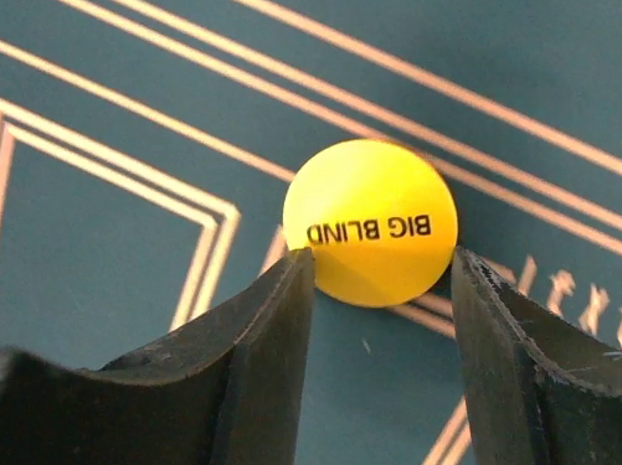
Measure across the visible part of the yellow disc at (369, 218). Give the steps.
Physical size ≈ 4.6 cm
Edges: (320, 151), (423, 291)
Size in the image = √((423 - 320)² + (291 - 151)²) = 174 px
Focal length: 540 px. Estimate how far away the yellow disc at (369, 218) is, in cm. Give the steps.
Distance = focal length × physical size / size in the image = 540 × 4.6 / 174 = 14.3 cm
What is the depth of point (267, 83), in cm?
14.2
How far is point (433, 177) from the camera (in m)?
0.136
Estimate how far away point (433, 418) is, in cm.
16.8
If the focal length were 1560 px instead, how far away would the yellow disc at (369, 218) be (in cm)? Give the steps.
Distance = focal length × physical size / size in the image = 1560 × 4.6 / 174 = 41.2 cm
